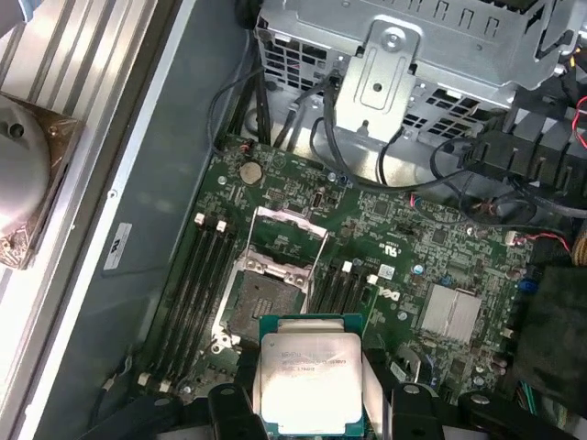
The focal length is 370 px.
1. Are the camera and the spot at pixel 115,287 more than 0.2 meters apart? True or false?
True.
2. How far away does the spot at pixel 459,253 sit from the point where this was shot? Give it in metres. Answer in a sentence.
The spot at pixel 459,253 sits about 0.328 meters away.
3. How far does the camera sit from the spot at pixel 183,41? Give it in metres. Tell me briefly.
Around 0.198 meters.
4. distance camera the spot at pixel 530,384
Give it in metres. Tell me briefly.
Somewhere near 0.271 meters.
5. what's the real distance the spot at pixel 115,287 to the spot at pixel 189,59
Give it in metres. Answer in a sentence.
I'd say 0.155 meters.
